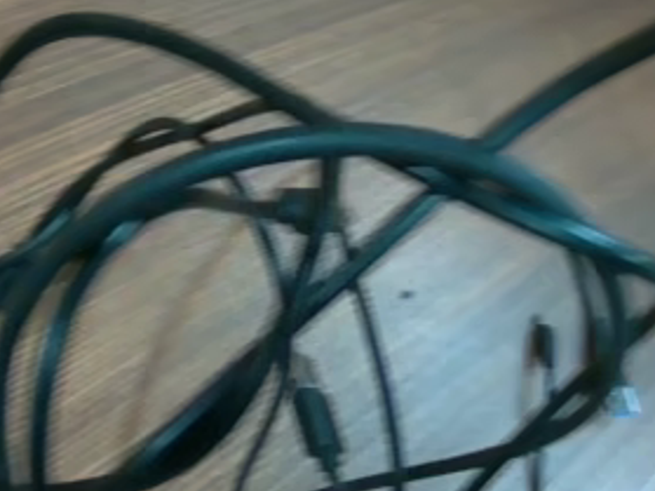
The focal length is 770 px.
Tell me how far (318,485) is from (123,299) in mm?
102

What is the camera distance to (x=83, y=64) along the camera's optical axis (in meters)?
0.30

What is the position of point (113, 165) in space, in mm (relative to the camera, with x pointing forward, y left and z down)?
(294, 83, -31)

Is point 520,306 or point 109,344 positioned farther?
point 520,306

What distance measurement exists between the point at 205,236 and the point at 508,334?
151 mm

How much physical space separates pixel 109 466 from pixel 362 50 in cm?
23.1

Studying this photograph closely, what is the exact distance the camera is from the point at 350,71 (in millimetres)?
370

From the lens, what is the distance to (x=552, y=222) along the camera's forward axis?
3.94 inches

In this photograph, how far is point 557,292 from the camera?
383mm

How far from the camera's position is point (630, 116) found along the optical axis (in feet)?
1.53

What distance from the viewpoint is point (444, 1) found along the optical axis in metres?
0.42

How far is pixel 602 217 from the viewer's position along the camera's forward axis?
42.0 centimetres

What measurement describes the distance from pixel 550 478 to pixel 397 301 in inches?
4.18

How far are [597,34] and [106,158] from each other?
0.32m

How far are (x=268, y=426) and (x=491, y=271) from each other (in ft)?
0.46

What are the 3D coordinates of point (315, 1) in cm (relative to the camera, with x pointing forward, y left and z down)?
(37.6, 0.6, -11.7)

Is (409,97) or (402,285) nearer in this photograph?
(402,285)

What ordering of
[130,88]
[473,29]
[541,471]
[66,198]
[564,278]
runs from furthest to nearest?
[473,29] > [564,278] > [541,471] > [130,88] > [66,198]

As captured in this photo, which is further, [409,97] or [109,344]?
[409,97]

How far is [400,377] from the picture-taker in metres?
0.32

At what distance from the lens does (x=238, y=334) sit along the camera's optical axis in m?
0.29

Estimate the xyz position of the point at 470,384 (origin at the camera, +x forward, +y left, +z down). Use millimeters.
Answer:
(337, -63, 62)

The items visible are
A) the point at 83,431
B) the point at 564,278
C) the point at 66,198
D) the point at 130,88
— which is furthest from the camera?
the point at 564,278
